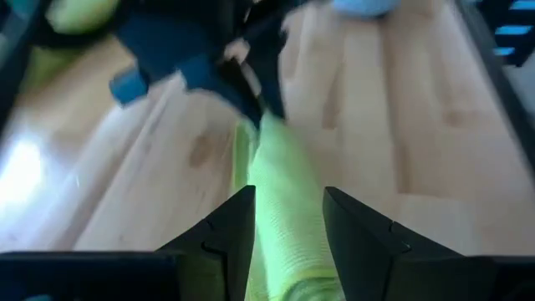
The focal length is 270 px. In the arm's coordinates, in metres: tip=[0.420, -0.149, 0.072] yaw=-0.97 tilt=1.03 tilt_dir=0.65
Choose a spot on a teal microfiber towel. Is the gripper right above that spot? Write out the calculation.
Teal microfiber towel: pixel (299, 256)
Where the gripper would land: (296, 244)
Error right in the image ≈ 0.001 m
Error up in the image ≈ -0.007 m
Image right, in the arm's axes = (cos(yaw), sin(yaw)) = (cos(-0.97), sin(-0.97)) = (0.565, -0.825)
Image up, in the arm's axes = (-sin(yaw), cos(yaw)) = (0.825, 0.565)
Move = error right × image right + error up × image up = 0.001 × (0.565, -0.825) + (-0.007) × (0.825, 0.565) = (-0.005, -0.005) m
Goal = tip + move = (0.420, -0.149) + (-0.005, -0.005) = (0.415, -0.154) m
Length of the move = √((-0.005)² + (-0.005)²) = 0.007 m
Lined up (within 0.02 m)? 0.007 < 0.02, so yes
